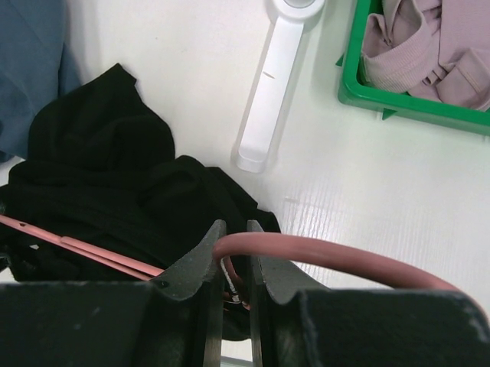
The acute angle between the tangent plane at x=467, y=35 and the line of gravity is 86°.
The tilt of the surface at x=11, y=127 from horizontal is 16°.
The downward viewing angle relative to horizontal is 87°.
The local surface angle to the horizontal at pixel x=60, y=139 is 20°.
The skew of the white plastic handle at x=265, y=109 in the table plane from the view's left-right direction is 74°.
